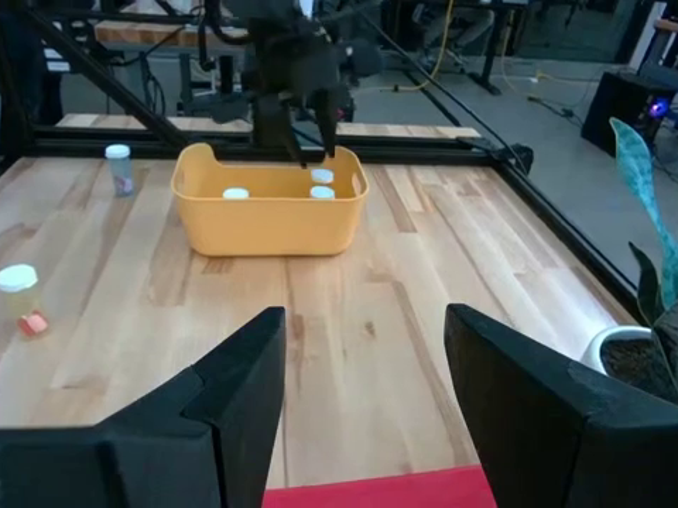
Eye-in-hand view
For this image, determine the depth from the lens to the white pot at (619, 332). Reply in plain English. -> The white pot is at a depth of 334 millimetres.
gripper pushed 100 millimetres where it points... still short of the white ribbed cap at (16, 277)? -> Yes.
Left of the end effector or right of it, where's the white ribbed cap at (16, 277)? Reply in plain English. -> To bring the tool in line with the white ribbed cap at (16, 277), nudge it left.
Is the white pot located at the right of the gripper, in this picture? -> Yes.
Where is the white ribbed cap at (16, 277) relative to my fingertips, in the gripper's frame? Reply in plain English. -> Measured from the fingertips in the gripper's own frame, the white ribbed cap at (16, 277) lies 255 millimetres left, 87 millimetres down and 227 millimetres forward.
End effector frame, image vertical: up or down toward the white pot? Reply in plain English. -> In the wrist camera image, pointing straight at the white pot requires the gripper to move down.
